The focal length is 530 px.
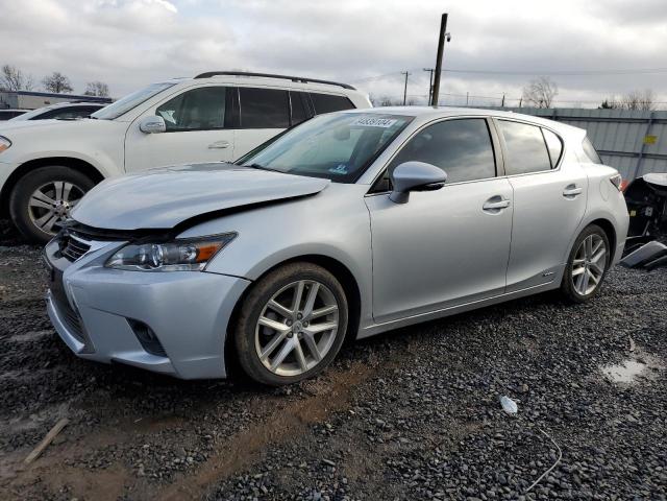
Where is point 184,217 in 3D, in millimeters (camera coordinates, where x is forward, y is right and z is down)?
(2605, -734, -162)

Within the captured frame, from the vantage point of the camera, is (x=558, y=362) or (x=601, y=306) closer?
(x=558, y=362)

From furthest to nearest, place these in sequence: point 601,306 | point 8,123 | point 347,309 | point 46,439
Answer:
point 8,123, point 601,306, point 347,309, point 46,439

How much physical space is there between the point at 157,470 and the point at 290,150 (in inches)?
92.5

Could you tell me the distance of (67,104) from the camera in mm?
10703

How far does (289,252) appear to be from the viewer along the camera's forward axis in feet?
8.96

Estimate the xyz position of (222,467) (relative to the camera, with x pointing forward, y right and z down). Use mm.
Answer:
(2322, -489, 953)

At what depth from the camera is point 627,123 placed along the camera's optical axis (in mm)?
14945

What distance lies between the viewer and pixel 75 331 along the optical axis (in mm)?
2736

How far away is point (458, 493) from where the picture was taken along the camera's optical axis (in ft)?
7.30

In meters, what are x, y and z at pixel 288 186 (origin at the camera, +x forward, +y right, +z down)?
(2.99, -0.26, -0.36)

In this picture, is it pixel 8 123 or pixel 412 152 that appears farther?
pixel 8 123

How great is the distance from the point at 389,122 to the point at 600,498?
2.48m

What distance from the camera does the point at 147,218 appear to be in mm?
2641

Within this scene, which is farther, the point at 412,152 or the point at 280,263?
the point at 412,152

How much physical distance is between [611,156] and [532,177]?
13.3 m

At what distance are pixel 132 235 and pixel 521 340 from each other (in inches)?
110

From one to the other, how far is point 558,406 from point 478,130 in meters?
1.97

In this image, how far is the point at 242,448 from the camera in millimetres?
2465

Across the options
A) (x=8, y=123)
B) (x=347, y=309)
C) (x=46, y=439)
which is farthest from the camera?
(x=8, y=123)

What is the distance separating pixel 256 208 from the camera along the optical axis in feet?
9.16

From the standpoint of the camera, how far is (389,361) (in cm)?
341

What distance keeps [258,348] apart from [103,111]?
15.6 ft
